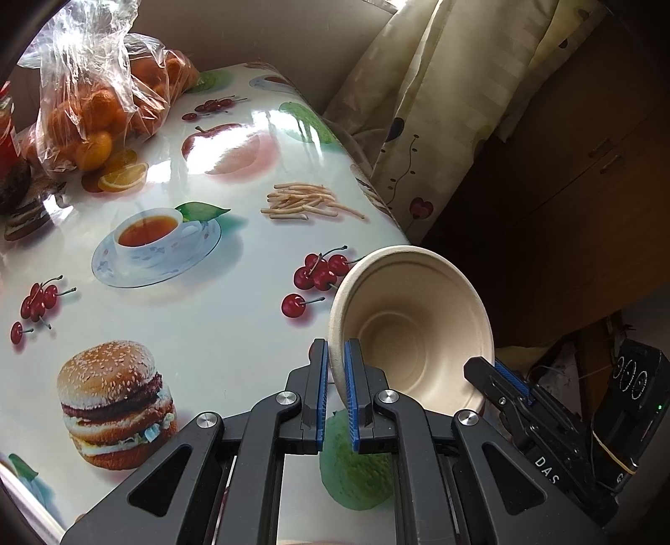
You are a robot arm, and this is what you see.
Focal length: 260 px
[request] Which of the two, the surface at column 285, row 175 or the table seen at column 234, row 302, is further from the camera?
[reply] The surface at column 285, row 175.
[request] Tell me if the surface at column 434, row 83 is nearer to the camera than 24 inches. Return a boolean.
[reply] True
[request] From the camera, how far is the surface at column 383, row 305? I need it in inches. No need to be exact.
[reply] 7 inches.
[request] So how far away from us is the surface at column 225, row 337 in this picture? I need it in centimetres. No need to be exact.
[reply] 16 centimetres.
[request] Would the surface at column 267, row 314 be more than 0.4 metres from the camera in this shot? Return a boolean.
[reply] False
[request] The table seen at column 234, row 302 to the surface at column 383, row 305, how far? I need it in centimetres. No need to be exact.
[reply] 11 centimetres.
